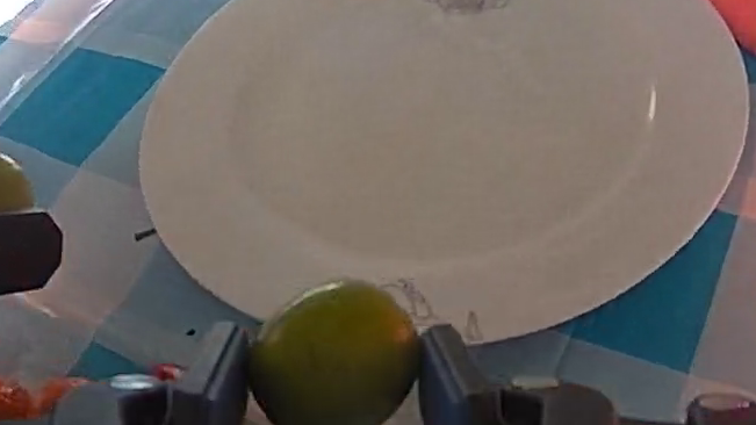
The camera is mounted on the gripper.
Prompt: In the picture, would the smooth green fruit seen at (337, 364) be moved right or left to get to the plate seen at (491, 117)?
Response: right

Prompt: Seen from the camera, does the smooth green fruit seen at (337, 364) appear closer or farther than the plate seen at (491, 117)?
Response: closer

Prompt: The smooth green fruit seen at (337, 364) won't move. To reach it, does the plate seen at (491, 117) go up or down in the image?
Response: down

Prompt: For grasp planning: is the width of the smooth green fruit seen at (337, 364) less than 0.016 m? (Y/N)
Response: N

